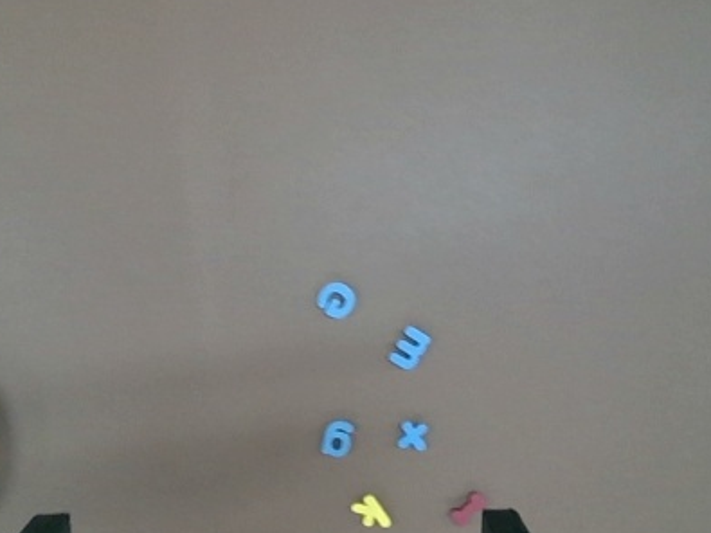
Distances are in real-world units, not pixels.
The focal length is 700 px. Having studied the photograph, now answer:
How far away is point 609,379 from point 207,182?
0.40 meters

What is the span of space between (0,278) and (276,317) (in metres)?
0.26

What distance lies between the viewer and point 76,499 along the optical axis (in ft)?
2.08

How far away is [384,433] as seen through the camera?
63.3 cm

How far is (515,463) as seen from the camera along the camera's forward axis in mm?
634

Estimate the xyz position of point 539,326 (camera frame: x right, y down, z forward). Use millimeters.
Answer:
(164, 54, 632)

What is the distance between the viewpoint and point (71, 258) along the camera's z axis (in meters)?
0.63

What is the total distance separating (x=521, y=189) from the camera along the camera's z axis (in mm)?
630

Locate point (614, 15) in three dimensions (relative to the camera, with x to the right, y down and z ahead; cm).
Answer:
(22.9, -22.3, 62.7)

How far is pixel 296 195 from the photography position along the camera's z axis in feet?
2.06

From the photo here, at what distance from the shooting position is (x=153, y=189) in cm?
62.9

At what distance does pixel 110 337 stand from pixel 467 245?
1.101 feet

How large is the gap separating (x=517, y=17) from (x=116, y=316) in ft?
1.48

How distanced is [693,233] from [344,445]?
36.5 cm

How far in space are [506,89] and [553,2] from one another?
8.7 cm

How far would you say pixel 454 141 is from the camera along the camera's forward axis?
2.063ft

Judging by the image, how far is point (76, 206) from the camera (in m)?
0.63

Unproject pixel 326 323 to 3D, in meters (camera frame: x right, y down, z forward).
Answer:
(-0.027, 0.051, 0.632)
